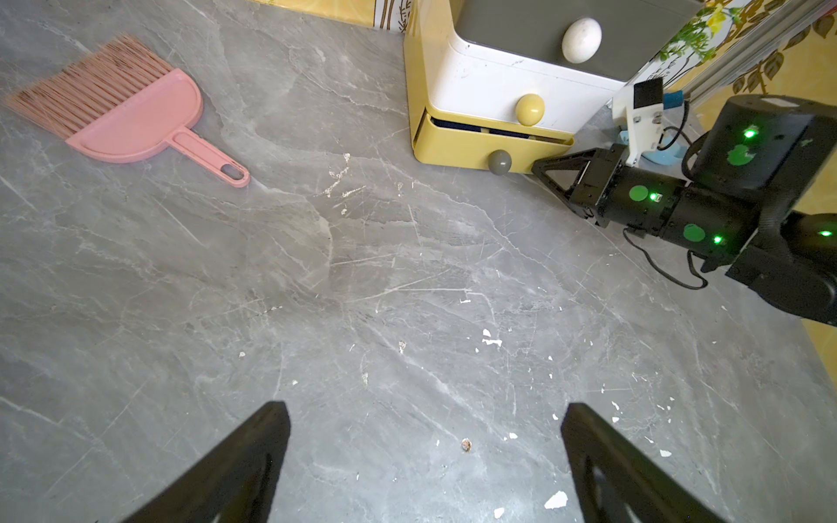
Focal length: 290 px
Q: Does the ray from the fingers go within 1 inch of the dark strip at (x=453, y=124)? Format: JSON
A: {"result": false}
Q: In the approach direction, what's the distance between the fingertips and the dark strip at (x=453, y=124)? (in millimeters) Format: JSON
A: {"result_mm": 306}
